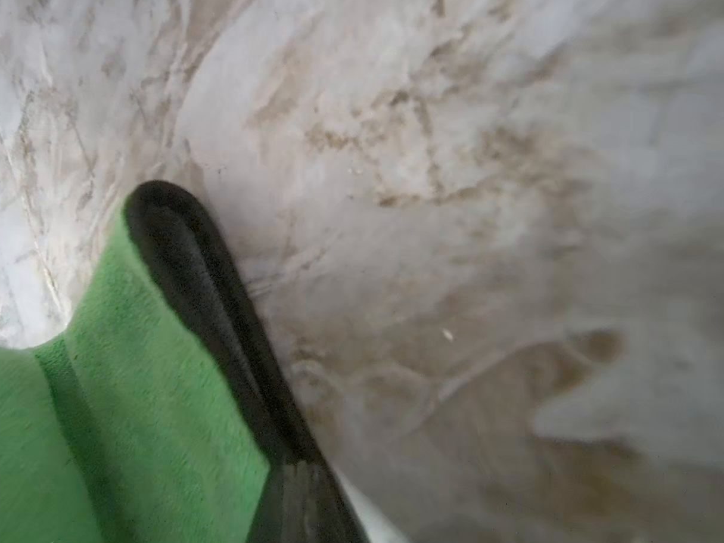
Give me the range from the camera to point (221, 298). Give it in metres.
0.103 metres
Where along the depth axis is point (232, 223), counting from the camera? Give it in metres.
0.113 metres
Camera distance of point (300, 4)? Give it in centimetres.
8.9 centimetres
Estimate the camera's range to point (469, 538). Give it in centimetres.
8.8 centimetres
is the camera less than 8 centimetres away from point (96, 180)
no
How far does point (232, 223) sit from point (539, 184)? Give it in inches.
3.1 inches
